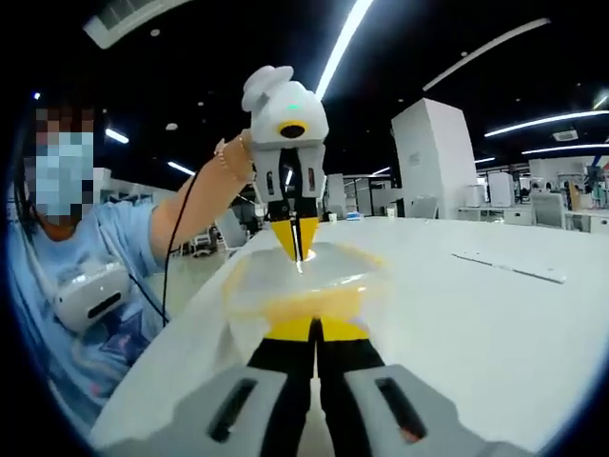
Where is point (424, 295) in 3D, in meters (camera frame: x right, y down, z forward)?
(0.156, 0.092, 0.247)

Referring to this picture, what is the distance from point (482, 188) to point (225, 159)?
302.5cm

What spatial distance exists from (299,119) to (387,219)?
5.094 ft

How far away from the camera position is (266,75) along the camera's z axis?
14.5 cm

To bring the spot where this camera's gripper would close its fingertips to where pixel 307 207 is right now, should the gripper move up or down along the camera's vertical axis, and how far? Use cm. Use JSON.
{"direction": "up", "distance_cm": 8.2}

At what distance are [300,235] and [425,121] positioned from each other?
3.389 metres

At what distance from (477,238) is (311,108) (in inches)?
25.66

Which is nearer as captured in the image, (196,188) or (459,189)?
(196,188)

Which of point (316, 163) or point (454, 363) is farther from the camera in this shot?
point (316, 163)

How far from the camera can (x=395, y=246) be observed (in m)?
0.590

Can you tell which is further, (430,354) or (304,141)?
(304,141)

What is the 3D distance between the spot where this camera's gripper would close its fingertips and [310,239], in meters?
0.104

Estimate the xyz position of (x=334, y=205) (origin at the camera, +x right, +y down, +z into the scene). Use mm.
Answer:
(560, -806, 6100)

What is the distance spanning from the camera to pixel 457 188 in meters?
2.519

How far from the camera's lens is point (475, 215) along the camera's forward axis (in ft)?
7.643

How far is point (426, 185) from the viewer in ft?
9.274

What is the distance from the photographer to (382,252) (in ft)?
1.740

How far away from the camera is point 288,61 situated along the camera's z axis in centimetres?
191.2

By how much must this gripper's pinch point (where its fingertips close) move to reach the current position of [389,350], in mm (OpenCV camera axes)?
(57, 56, 25)

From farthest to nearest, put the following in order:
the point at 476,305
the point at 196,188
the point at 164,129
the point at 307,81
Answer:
the point at 164,129 → the point at 307,81 → the point at 196,188 → the point at 476,305

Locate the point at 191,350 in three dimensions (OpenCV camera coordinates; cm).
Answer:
(-13.9, 13.3, 16.2)

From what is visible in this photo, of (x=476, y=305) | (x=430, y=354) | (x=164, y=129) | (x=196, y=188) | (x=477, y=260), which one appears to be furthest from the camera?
(x=164, y=129)

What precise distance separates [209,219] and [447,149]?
337.2cm

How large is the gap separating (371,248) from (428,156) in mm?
2893

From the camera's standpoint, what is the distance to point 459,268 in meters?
0.311

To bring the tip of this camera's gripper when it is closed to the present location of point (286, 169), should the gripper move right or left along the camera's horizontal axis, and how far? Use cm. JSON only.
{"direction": "left", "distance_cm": 4.6}

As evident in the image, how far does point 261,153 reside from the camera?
0.664 ft
